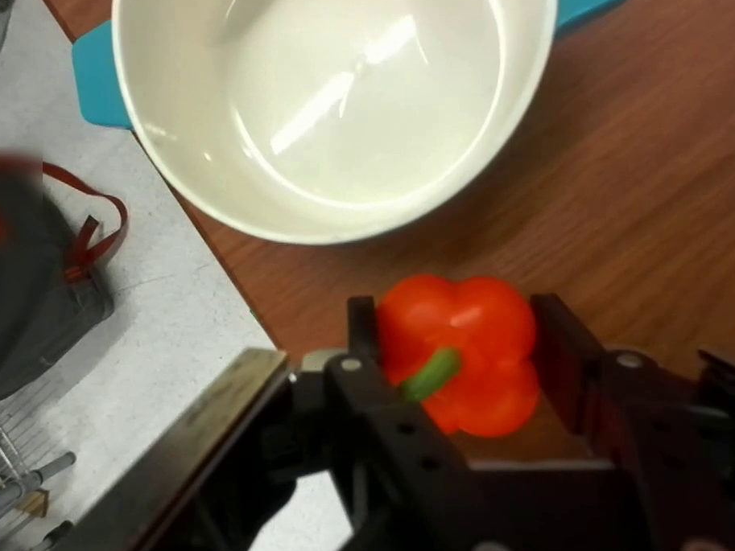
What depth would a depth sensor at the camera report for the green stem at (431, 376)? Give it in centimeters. About 14.7 centimetres.
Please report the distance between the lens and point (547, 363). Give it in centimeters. Maybe 15.7 centimetres.
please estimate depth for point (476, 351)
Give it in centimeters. 15.6 centimetres.
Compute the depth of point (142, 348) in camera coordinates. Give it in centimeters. Point (142, 348) sits about 103.6 centimetres away.
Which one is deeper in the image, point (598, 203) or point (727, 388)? Point (598, 203), I'd say.
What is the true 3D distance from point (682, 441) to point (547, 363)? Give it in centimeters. About 6.2 centimetres.
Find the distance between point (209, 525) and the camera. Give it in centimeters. Roughly 8.5 centimetres from the viewpoint.
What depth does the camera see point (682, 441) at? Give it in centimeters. Close to 9.5 centimetres.
